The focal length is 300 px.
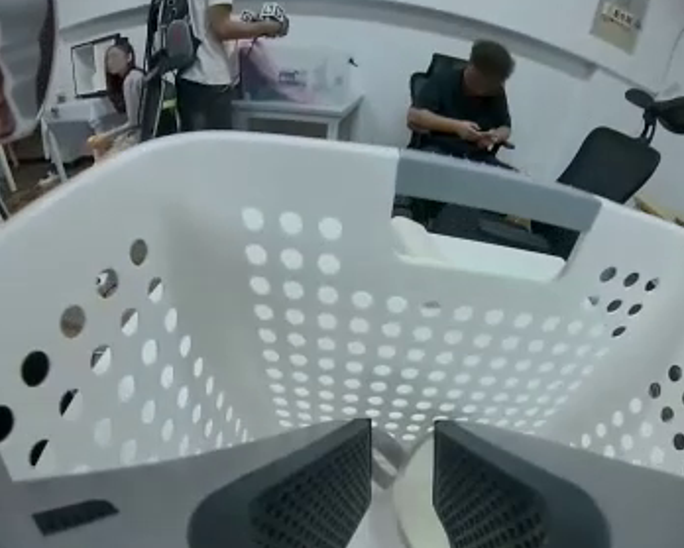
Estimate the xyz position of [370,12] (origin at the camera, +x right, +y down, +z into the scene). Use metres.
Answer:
(0.123, -1.858, 1.695)

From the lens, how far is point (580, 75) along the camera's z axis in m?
1.583

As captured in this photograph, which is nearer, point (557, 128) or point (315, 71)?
point (315, 71)

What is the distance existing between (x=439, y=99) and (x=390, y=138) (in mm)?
870

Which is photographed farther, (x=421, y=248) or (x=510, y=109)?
(x=510, y=109)

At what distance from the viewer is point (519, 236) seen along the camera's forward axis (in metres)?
0.802

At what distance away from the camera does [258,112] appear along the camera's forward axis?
1413 millimetres

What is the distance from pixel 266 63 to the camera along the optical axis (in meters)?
1.400

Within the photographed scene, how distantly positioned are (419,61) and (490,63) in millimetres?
943

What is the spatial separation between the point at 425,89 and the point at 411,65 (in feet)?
2.218

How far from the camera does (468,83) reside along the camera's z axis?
1299 millimetres

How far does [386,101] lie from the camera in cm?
209.7

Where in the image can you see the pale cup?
(413, 519)

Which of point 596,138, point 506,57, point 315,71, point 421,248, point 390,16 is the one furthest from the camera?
point 390,16

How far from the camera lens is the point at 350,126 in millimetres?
2278

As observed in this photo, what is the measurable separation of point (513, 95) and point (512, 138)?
1.188 feet

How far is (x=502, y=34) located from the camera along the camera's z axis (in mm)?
1584

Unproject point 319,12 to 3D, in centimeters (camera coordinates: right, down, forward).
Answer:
(-24.3, -187.6, 174.9)
